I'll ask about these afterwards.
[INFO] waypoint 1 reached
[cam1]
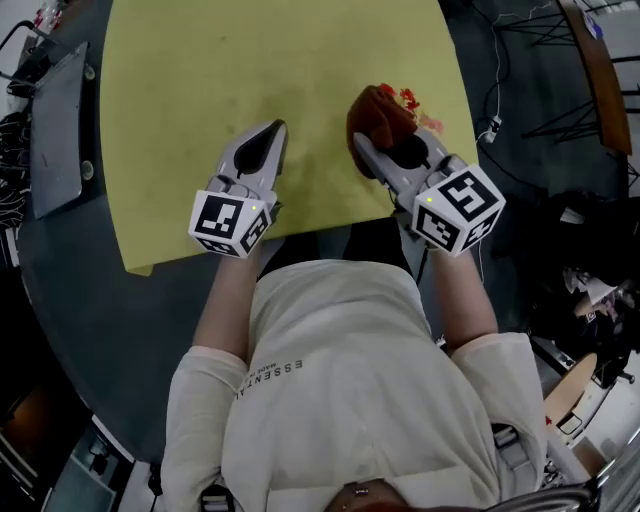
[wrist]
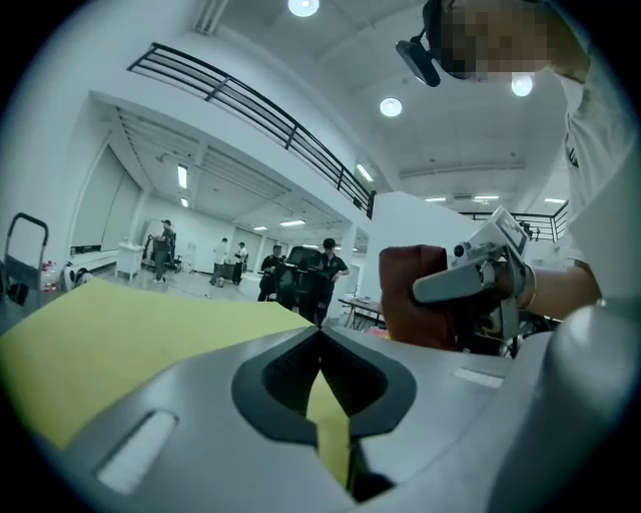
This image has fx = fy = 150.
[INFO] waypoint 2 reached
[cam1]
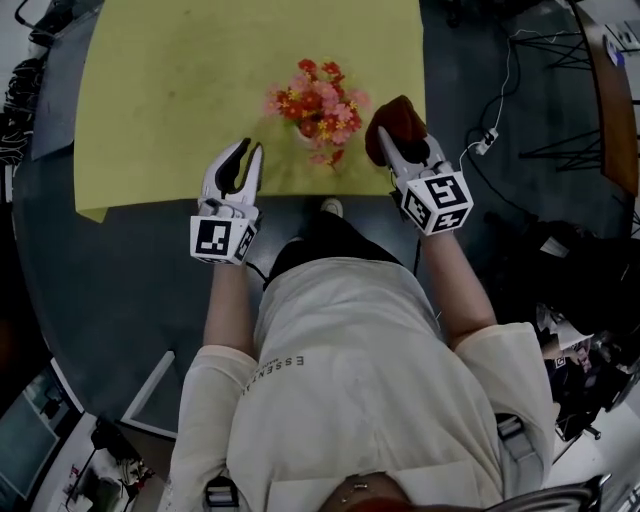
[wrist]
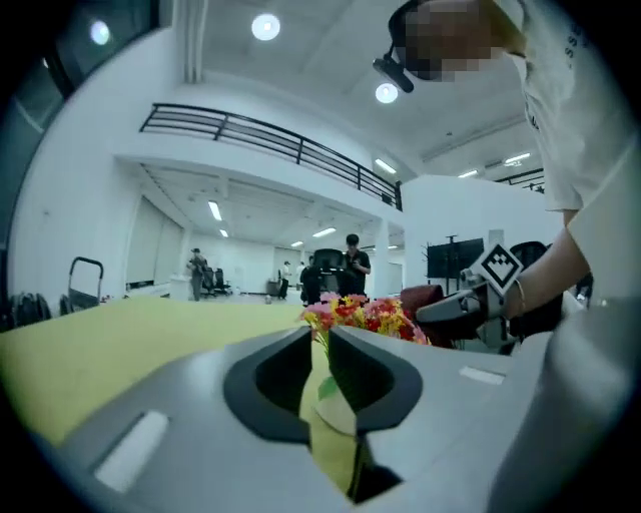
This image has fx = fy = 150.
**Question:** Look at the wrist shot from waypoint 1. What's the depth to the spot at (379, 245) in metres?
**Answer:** 3.91 metres

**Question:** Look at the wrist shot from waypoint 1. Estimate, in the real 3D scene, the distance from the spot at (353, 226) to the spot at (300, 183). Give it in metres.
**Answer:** 1.78 metres

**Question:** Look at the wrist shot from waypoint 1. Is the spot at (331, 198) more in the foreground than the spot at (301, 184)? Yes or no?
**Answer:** no

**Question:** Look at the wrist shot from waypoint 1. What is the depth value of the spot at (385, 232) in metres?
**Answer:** 3.90 metres

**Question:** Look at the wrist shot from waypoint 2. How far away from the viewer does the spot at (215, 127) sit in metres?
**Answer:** 1.86 metres

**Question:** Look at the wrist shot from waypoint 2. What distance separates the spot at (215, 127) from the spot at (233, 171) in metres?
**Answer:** 1.07 metres

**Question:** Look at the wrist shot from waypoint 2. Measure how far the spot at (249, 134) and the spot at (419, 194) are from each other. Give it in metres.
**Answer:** 4.11 metres

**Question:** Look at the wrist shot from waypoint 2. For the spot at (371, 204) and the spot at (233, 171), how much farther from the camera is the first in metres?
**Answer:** 1.26 metres

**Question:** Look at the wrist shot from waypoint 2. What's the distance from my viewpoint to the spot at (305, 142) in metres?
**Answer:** 2.79 metres

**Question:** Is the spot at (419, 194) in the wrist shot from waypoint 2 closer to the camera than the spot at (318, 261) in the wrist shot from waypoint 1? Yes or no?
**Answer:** no

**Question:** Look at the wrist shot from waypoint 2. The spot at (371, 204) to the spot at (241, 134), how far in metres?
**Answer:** 2.96 metres

